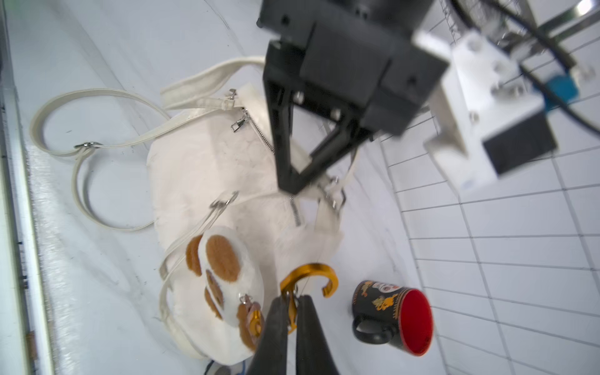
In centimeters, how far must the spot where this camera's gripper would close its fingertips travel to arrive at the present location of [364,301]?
40.5

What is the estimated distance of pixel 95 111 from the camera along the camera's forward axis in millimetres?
300

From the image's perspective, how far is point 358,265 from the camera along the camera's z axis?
484mm

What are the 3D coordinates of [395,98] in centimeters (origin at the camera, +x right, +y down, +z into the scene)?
(4.0, -3.2, 8.1)

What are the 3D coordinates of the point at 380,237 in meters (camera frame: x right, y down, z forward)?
(0.230, 0.120, 0.539)

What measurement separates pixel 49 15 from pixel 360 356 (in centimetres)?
75.4

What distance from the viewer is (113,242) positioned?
28.2 cm

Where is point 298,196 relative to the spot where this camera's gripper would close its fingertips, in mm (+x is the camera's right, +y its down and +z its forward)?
(5, -45, 53)

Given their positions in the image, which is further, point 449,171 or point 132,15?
point 132,15

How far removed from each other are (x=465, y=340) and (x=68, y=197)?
84.0 centimetres

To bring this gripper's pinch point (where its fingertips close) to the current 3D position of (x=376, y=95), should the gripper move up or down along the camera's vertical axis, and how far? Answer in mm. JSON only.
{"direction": "up", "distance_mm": 84}

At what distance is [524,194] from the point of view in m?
0.421

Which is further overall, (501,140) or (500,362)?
(500,362)

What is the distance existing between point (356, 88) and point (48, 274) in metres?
0.378

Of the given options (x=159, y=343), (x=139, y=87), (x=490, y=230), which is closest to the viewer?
(x=159, y=343)

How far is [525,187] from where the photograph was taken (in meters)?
0.418

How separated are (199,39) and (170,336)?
18.48 inches

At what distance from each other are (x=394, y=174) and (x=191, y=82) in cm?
61.4

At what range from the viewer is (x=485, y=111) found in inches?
3.94

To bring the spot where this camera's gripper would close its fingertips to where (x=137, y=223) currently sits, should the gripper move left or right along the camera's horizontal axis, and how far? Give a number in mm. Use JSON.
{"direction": "left", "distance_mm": 219}

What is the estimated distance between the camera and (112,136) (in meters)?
0.304

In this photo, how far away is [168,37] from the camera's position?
372mm

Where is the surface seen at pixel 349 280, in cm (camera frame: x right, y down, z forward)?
(13.0, 19.2, 46.6)

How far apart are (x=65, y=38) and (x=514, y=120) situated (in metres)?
0.502

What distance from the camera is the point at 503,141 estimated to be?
0.100 m

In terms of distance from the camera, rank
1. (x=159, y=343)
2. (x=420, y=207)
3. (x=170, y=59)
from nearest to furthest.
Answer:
(x=159, y=343), (x=170, y=59), (x=420, y=207)

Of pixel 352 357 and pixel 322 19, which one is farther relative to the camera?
pixel 352 357
